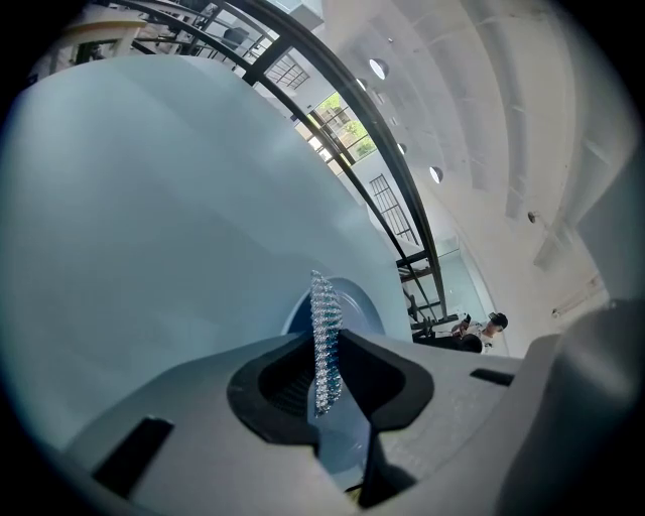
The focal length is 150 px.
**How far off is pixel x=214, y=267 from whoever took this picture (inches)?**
4.4 inches

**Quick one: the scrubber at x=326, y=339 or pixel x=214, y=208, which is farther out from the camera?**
Pixel x=214, y=208

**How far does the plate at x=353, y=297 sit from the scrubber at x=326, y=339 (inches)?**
5.9 inches

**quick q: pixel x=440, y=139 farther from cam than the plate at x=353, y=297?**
Yes

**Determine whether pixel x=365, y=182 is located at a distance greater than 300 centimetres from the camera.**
Yes

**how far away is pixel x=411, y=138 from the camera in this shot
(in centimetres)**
458.9 centimetres

